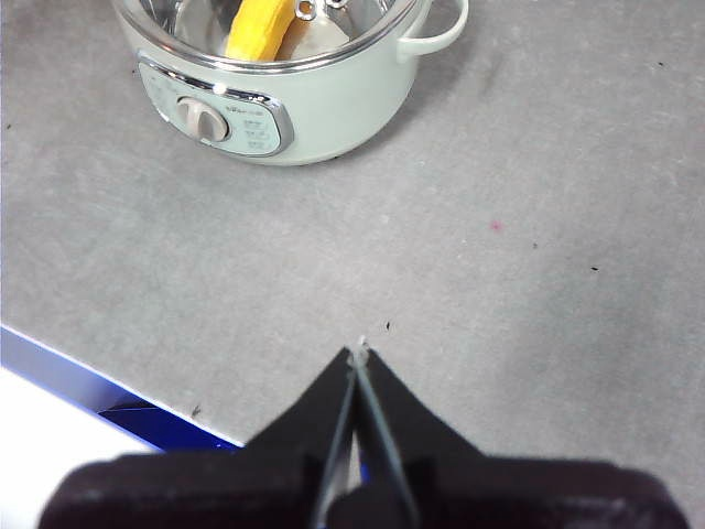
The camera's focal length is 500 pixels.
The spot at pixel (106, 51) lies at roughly 19 inches from the camera.
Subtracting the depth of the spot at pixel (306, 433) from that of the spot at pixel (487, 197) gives 14 inches.
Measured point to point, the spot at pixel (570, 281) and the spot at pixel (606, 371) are 3 inches apart.
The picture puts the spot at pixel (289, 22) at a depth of 17 inches.
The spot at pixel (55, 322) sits 16 inches from the camera.
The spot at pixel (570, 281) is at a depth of 17 inches.
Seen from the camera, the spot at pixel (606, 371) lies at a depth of 16 inches.
